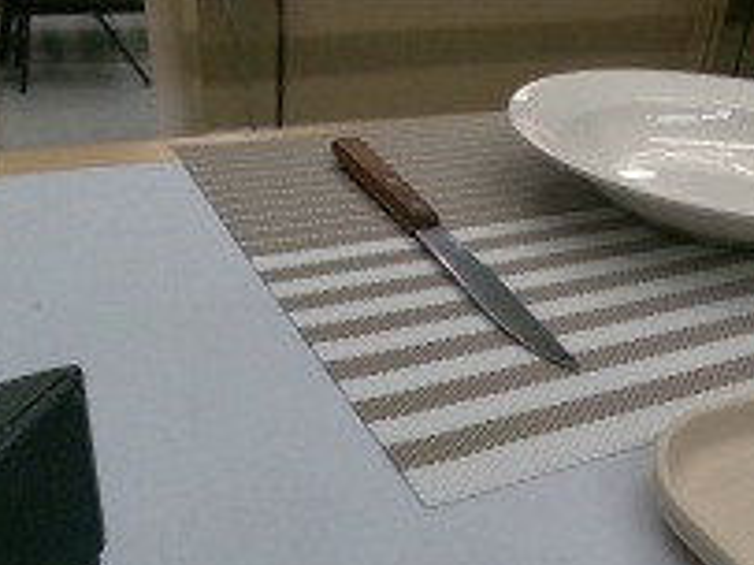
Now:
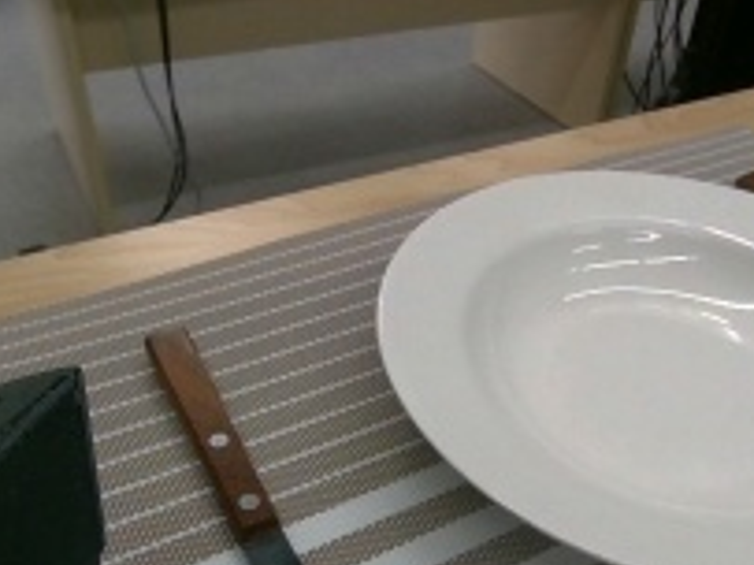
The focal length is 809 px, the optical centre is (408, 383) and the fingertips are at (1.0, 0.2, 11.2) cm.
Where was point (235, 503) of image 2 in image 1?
[408, 207]
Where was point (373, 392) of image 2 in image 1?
[503, 185]
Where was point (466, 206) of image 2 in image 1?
[560, 80]
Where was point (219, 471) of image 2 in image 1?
[394, 194]
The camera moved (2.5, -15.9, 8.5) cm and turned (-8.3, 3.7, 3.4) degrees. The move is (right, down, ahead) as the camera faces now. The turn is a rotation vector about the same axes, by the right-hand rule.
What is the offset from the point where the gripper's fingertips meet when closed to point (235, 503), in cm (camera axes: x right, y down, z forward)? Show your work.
Same point in image 1: (408, 207)
Lens distortion: small
Corrected for the turn = (408, 207) rotated by (8.3, -3.7, -3.4) degrees = (340, 81)
Shift in y = 81 - 503 = -422 px
Pixels from centre = 81 - 383 = -302 px
Depth = (focal length * move down - pixels from centre * move ahead) / shift = (809 * (-15.9) - (-302) * 8.5) / (-422) = (-12863.1 - (-2567)) / (-422) = -10296.1 / (-422) = 24.4 cm
Right of the camera = (x - centre x) * depth / focal length = (235 - 408) * 24.4 / 809 = -5.2 cm
Down from the camera = (y - centre y) * depth / focal length = (503 - 383) * 24.4 / 809 = 3.6 cm
From the fingertips = (right, down, depth) - fingertips = (-5.2, 3.6, 24.4) - (1.0, 0.2, 11.2) = (-6.2, 3.4, 13.2) cm
Would the fingertips close on that exact spot? no
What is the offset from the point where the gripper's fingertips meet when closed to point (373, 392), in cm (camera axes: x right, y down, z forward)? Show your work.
Same point in image 1: (503, 185)
Lens distortion: small
Corrected for the turn = (503, 185) rotated by (8.3, -3.7, -3.4) degrees = (438, 53)
Shift in y = 53 - 392 = -339 px
Pixels from centre = 53 - 383 = -330 px
Depth = (focal length * move down - pixels from centre * move ahead) / shift = (809 * (-15.9) - (-330) * 8.5) / (-339) = (-12863.1 - (-2805)) / (-339) = -10058.1 / (-339) = 29.7 cm
Right of the camera = (x - centre x) * depth / focal length = (373 - 408) * 29.7 / 809 = -1.3 cm
Down from the camera = (y - centre y) * depth / focal length = (392 - 383) * 29.7 / 809 = 0.3 cm
From the fingertips = (right, down, depth) - fingertips = (-1.3, 0.3, 29.7) - (1.0, 0.2, 11.2) = (-2.3, 0.1, 18.5) cm
Would the fingertips close on that exact spot? no
